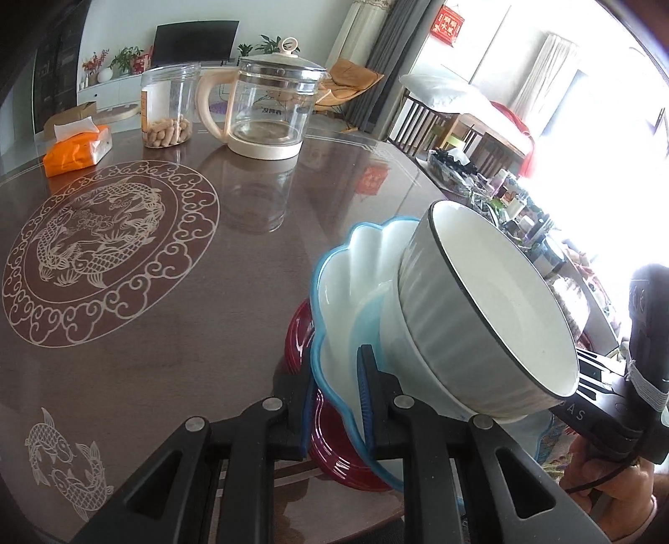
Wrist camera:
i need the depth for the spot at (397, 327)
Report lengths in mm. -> The depth is 103 millimetres.
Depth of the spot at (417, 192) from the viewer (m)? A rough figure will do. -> Maybe 0.50 metres.
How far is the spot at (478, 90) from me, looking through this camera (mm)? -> 1881 millimetres from the camera.
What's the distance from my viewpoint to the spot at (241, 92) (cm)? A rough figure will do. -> 31 centimetres or so.
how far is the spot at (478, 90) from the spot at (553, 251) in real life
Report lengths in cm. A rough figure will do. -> About 261 centimetres apart.
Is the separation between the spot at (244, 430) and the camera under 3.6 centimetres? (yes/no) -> no
